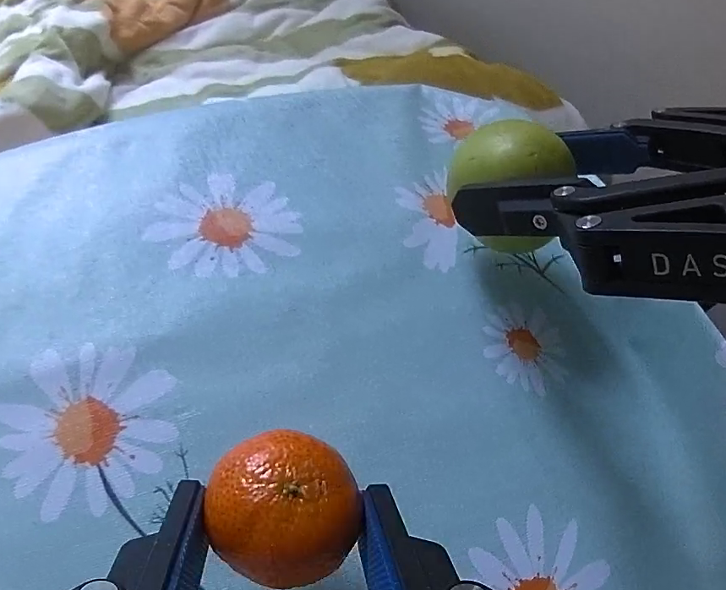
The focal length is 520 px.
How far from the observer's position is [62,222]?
0.19m

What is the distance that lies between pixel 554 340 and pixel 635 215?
0.09 meters

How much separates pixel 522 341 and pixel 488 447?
0.167ft

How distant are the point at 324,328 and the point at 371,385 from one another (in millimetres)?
27

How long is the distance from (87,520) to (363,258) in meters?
0.14

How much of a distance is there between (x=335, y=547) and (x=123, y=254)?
14.0 centimetres

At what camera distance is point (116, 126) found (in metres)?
0.23

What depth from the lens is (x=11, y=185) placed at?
0.20 meters

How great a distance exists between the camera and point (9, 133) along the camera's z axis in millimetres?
387

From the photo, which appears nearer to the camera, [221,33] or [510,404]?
[510,404]

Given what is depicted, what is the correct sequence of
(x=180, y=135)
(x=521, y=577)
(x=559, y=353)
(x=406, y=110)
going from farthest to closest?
(x=406, y=110) → (x=180, y=135) → (x=559, y=353) → (x=521, y=577)

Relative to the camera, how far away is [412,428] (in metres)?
0.17

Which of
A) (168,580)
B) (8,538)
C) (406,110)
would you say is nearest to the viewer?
(168,580)

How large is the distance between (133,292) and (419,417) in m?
0.11

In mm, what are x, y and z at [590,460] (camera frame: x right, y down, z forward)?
(88, 59, 177)

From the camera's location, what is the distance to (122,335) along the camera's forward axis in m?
0.17

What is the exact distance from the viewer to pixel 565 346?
20.8cm

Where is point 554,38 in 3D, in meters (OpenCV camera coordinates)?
(0.315, -0.412, 0.721)

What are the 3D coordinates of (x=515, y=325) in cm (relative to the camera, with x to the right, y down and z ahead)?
(6.3, 1.1, 20.7)

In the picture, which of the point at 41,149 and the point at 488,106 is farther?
the point at 488,106

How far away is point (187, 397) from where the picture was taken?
0.16 metres

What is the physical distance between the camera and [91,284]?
174mm

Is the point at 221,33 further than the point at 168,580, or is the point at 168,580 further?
the point at 221,33
